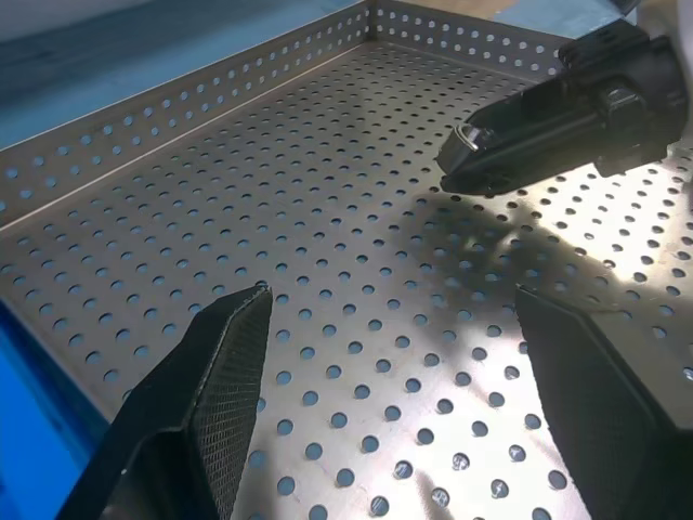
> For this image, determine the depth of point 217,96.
~32.7 cm
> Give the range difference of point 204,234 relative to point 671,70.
~7.2 cm
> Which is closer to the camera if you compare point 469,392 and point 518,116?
point 469,392
